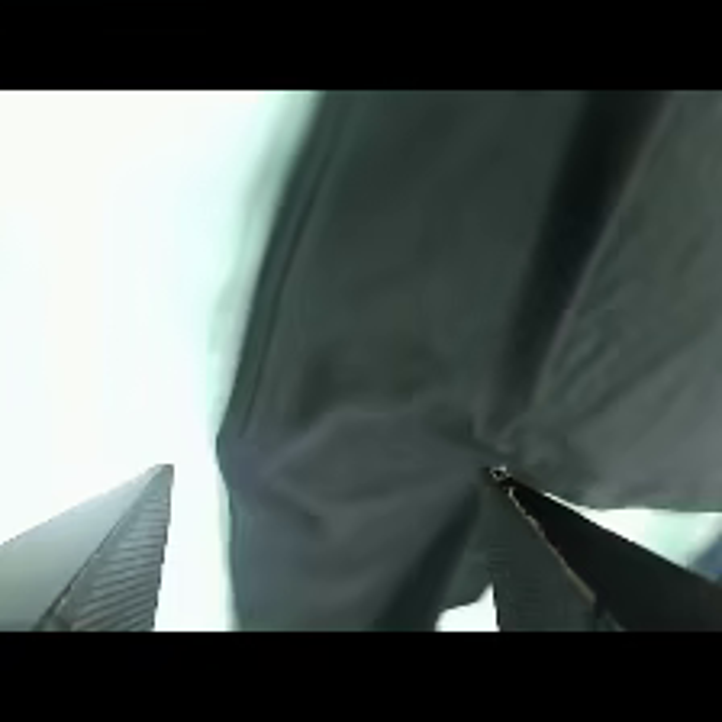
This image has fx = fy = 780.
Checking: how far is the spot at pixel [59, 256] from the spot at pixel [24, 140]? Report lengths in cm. Just about 2.7 centimetres.
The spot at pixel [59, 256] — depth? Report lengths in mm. I'd estimate 174 millimetres.
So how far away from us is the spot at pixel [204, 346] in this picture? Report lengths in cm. Roughly 21.7 centimetres.
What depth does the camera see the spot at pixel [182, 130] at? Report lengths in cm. 17.6 centimetres or so.
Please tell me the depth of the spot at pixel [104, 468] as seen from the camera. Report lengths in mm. That's 215 millimetres.
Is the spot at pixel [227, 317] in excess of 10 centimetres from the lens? Yes
